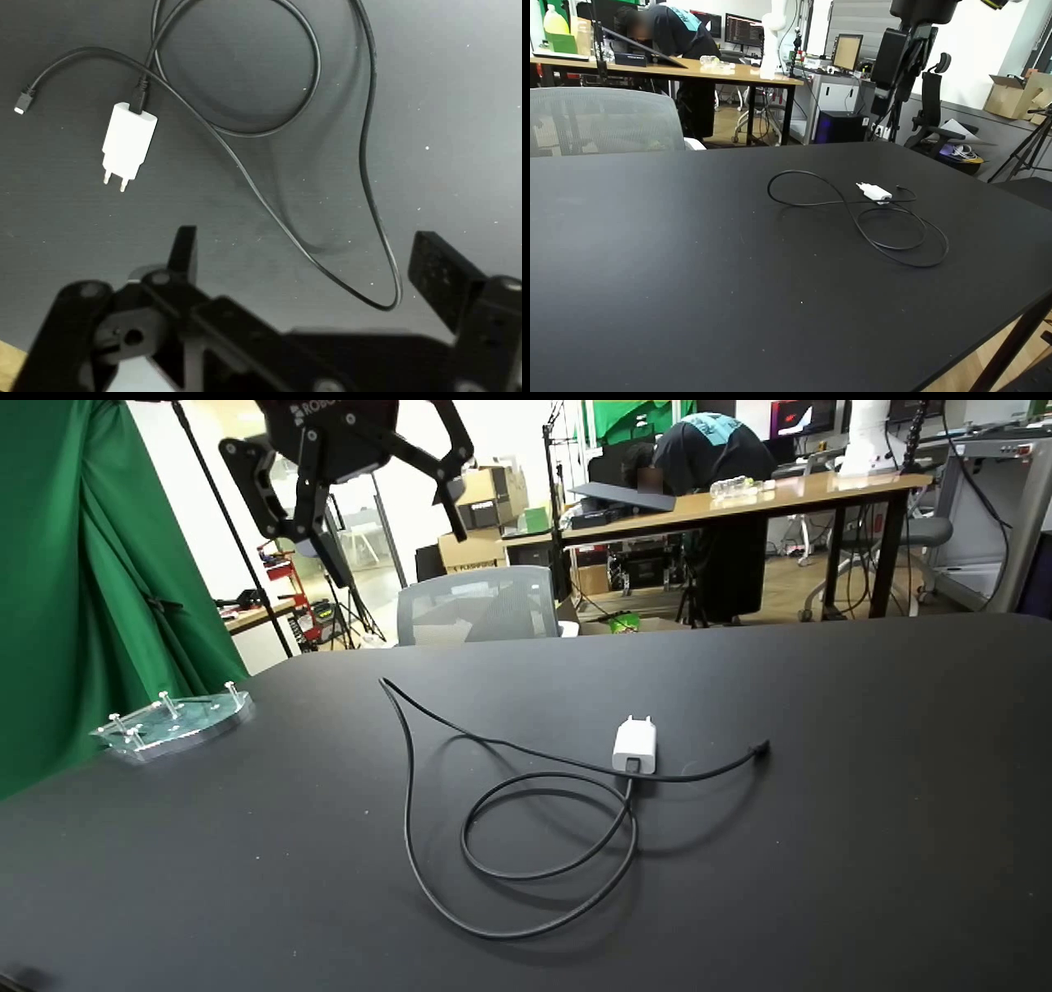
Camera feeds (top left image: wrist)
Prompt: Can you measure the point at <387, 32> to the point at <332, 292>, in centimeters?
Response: It's about 26.2 cm.

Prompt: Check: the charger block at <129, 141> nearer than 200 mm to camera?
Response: no

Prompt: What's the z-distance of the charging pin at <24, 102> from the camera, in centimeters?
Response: Looks like 37.5 cm.

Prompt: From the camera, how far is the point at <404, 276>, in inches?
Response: I'd say 16.7 in.

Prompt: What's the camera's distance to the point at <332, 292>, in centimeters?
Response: It's about 44.1 cm away.

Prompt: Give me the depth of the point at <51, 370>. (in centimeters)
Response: Its depth is about 7.7 cm.

